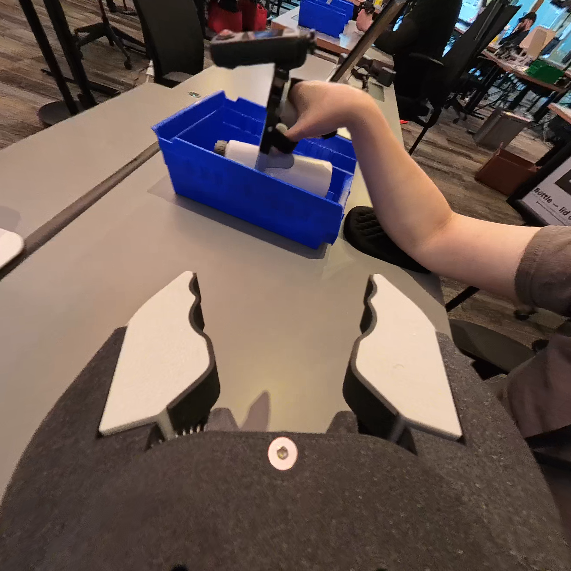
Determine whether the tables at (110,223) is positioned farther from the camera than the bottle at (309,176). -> No.
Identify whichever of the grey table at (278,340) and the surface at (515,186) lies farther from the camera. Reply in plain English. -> The surface at (515,186) is further.
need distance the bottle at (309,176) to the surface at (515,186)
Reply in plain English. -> About 3.194 m apart.
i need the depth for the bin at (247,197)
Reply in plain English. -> The bin at (247,197) sits about 0.366 m away.
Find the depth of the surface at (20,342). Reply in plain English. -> Estimated at 0.238 m.
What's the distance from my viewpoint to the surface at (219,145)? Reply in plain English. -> It's 0.406 m away.
